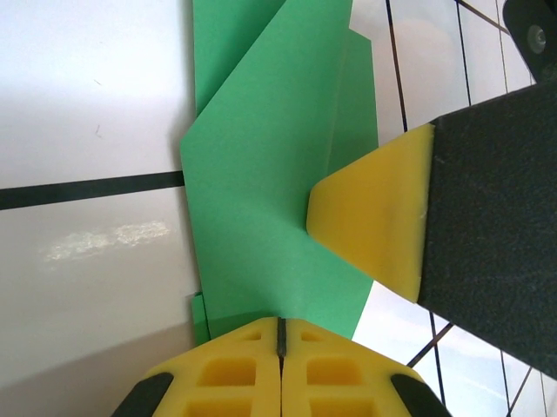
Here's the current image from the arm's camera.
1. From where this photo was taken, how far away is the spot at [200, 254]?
0.089 m.
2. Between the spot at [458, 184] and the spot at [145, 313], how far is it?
0.074 m.
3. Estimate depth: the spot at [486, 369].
0.230 m.
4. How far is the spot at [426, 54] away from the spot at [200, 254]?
0.180 m.
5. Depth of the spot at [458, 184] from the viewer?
0.064 m.
